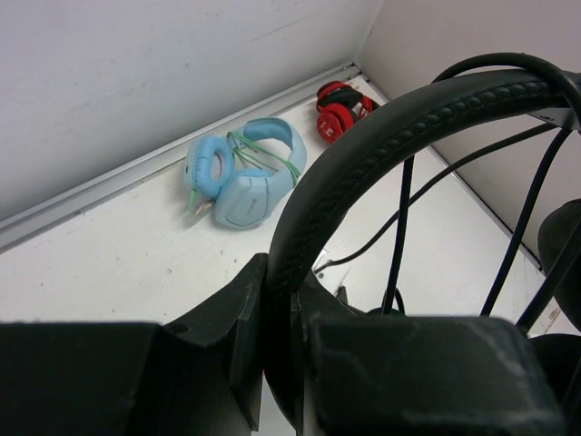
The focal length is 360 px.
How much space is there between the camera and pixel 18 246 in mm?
531

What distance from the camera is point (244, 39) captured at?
2.022ft

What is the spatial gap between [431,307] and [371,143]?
65.7cm

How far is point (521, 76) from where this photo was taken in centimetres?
9.3

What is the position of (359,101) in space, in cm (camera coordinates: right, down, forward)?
(14.4, -26.6, 77.5)

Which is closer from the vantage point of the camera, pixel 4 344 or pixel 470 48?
pixel 4 344

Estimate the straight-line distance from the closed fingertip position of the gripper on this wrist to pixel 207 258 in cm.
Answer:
47.3

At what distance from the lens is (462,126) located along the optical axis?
0.305ft

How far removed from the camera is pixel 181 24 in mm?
507

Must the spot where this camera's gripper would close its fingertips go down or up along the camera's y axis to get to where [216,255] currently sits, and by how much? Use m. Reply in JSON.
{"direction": "down", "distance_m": 0.040}

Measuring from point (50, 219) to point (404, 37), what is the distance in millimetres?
817

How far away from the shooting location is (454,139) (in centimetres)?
85.7

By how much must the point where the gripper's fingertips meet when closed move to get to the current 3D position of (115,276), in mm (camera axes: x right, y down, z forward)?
(-271, 68, 400)

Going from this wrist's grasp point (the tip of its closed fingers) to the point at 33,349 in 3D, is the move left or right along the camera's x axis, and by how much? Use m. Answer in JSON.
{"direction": "left", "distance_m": 0.019}

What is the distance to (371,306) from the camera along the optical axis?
2.113 ft

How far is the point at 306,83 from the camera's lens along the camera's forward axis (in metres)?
0.848

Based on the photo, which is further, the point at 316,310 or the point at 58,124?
the point at 58,124

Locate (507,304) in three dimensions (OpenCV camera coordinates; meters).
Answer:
(0.442, 0.168, 0.722)

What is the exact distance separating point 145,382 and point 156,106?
0.648 metres

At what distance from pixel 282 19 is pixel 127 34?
29.3cm

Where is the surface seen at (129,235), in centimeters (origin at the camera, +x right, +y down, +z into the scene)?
(-26.9, 2.1, 58.0)

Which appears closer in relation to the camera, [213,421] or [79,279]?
[213,421]

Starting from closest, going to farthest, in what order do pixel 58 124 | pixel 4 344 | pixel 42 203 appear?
pixel 4 344, pixel 58 124, pixel 42 203

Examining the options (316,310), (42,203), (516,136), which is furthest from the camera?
(516,136)

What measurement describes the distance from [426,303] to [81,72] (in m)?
0.676

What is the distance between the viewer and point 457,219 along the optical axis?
781 mm

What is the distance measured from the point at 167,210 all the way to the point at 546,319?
78.2 cm
